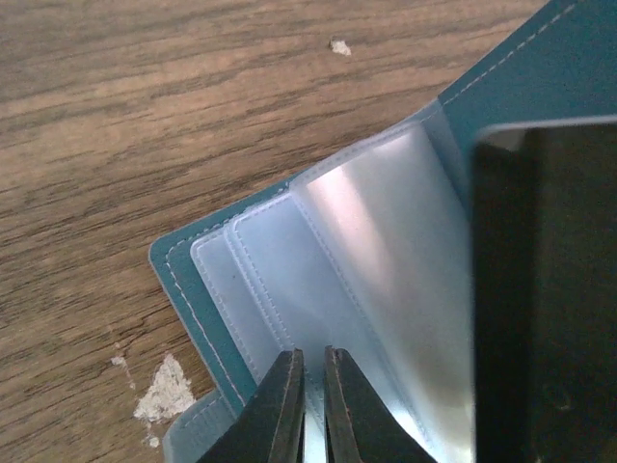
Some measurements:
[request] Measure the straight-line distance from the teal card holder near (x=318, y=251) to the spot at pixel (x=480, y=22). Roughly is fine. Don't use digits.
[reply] one hundred six millimetres
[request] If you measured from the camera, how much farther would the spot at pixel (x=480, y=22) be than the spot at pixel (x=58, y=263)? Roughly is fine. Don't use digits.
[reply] forty-one millimetres
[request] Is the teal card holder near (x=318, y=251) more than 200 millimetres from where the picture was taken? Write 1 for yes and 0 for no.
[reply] 0
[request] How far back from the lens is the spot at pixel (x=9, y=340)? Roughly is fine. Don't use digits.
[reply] eighty-eight millimetres
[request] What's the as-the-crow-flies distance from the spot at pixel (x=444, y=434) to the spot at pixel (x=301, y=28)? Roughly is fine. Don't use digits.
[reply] one hundred twenty-one millimetres
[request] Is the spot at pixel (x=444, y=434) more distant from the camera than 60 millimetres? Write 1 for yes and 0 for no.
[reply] 1
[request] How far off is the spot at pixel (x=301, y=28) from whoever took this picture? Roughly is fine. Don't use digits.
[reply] one hundred fourteen millimetres
